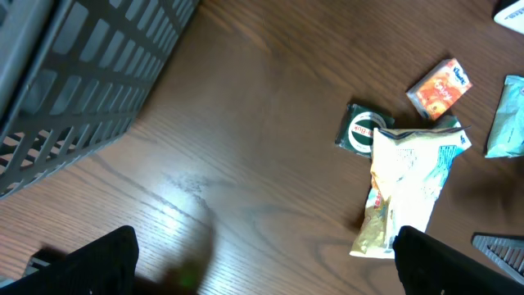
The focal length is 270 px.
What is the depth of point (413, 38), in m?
0.379
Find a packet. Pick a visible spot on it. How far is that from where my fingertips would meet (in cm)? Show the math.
Where the fingertips would meet: at (261, 242), depth: about 9.5 cm
Packet: at (506, 134), depth: about 39.3 cm
Ahead = object depth - fingertip depth = 39.3 - 9.5 = 29.8 cm
Right of the fingertips: about 36.3 cm
Down from the fingertips: about -5.4 cm
Straight-line distance = sqrt(ahead^2 + right^2 + down^2) = sqrt(29.8^2 + 36.3^2 + (-5.4)^2) = 47.3 cm
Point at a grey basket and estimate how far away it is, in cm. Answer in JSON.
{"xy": [108, 40], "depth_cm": 17.3}
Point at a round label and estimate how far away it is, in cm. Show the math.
Location: (368, 120)
Edges: (354, 146), (375, 113)
Apparent size = sqrt((375 - 354)^2 + (146 - 113)^2) = 39 px
True size: about 5.3 cm
Depth = focal length * true size / apparent size = 270 * 5.3 / 39 = 36.7 cm
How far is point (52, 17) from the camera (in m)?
0.114
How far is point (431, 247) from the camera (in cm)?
7.6
